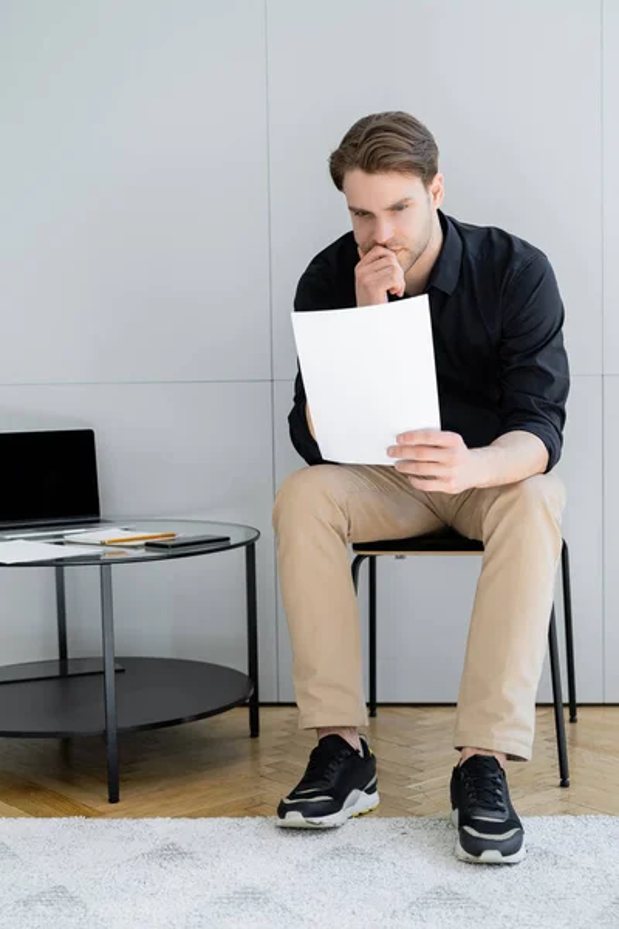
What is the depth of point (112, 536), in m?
2.342
